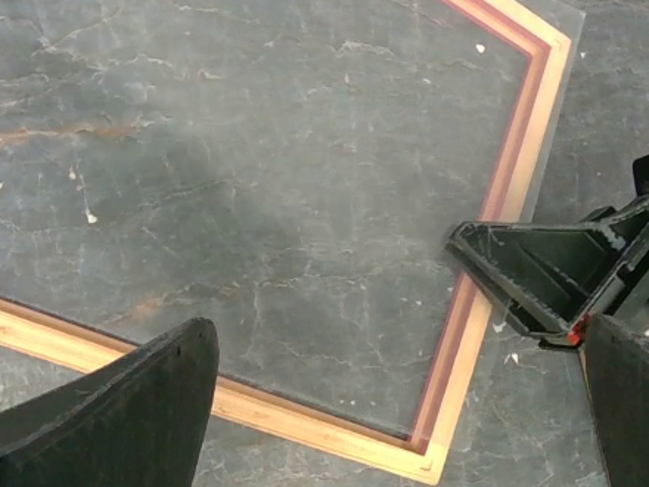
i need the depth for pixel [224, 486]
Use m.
0.366 m.

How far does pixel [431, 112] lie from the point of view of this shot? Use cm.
Maybe 43.8 cm.

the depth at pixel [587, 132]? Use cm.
The camera is 48.3 cm from pixel [587, 132].

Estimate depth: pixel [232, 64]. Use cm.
It's roughly 39.8 cm from the lens.

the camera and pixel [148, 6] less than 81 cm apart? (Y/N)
Y.

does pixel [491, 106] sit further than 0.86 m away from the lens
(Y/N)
N.

